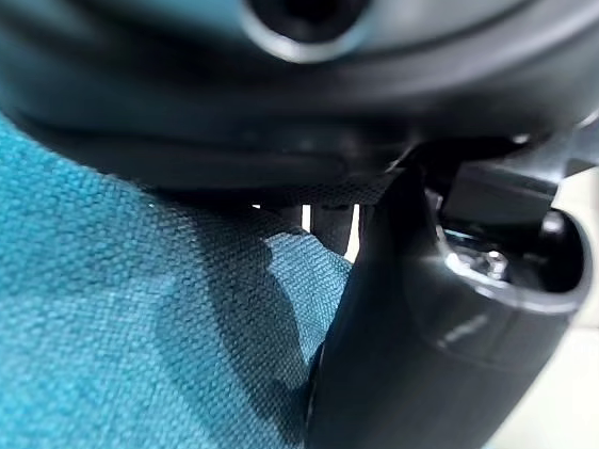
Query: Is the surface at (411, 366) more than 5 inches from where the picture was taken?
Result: No
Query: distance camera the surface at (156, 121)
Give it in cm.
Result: Roughly 6.9 centimeters
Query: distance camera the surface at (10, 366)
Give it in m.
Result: Roughly 0.078 meters
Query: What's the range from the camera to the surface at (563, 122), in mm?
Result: Roughly 68 millimeters
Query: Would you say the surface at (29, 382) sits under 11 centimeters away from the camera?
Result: Yes
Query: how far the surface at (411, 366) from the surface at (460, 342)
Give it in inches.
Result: Roughly 0.6 inches
